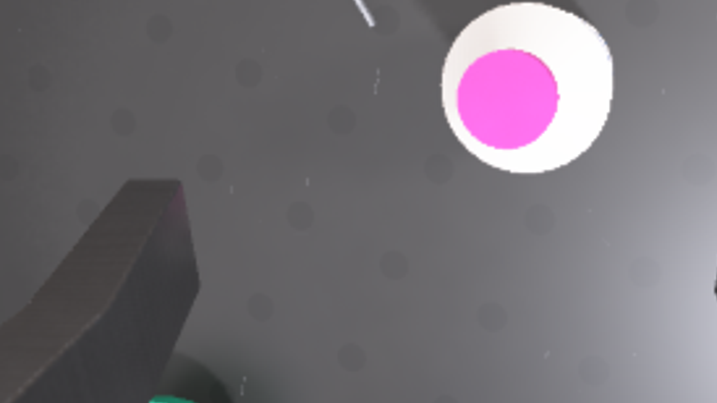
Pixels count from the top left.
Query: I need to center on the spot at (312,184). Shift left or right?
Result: left
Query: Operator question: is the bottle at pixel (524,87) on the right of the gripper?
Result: yes
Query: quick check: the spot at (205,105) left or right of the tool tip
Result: left
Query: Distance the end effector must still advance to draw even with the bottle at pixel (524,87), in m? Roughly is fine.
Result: approx. 0.11 meters
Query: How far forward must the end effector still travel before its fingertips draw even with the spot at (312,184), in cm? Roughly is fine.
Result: approx. 26 centimeters
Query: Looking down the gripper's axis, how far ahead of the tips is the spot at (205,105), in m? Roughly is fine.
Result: approx. 0.29 meters
